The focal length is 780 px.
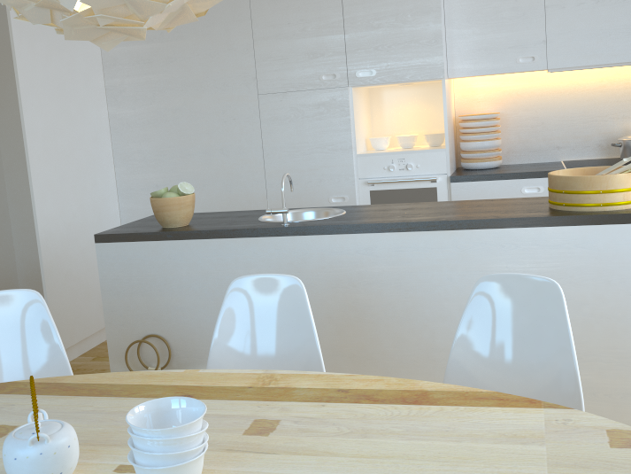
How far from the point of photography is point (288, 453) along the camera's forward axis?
5.35 ft

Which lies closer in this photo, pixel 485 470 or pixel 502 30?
pixel 485 470

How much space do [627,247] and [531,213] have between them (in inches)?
14.8

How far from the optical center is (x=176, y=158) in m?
5.30

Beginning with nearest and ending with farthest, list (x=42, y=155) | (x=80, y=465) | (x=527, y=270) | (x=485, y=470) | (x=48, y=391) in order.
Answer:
1. (x=485, y=470)
2. (x=80, y=465)
3. (x=48, y=391)
4. (x=527, y=270)
5. (x=42, y=155)

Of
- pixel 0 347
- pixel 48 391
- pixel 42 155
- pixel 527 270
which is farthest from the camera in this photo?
pixel 42 155

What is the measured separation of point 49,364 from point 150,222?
1215 mm

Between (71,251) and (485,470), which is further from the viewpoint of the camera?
(71,251)

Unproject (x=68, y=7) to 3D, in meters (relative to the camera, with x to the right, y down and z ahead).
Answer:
(-0.44, -0.41, 1.37)

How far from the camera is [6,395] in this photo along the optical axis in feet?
6.95

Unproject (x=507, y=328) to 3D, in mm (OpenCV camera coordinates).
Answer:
(566, 269, 2327)

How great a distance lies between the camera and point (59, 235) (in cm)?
477

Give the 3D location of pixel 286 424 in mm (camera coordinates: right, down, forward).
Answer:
(-66, 424, 1778)

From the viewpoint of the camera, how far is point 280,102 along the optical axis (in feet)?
16.5

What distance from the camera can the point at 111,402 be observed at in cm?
200

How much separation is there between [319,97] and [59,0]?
3669 mm

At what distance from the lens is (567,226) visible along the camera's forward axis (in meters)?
2.99

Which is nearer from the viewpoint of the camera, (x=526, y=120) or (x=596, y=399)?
(x=596, y=399)

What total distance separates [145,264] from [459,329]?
1626mm

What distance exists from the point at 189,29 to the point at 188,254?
7.35ft

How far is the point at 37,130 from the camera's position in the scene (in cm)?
458

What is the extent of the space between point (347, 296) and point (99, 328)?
2.50 metres

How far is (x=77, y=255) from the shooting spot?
16.2ft
